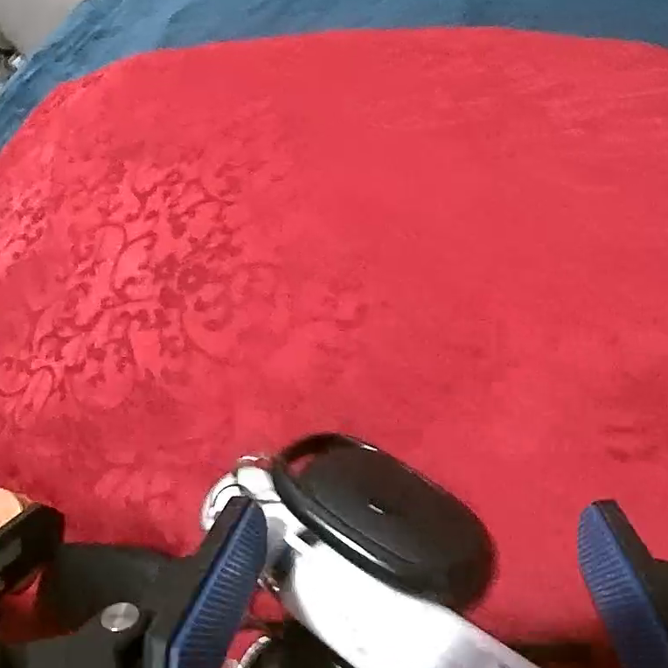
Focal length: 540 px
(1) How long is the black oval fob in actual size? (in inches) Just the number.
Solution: 2.4
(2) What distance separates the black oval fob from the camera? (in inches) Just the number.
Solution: 4.7
